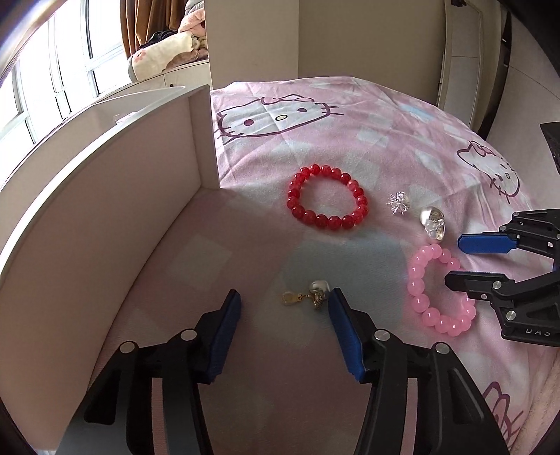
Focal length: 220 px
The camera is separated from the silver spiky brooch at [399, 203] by 16.3 centimeters.
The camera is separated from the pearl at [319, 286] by 12.3 centimeters.
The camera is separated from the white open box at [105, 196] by 8.1 centimeters.
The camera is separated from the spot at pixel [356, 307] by 11.7 centimeters.
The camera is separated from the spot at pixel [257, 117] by 24.7 centimeters.
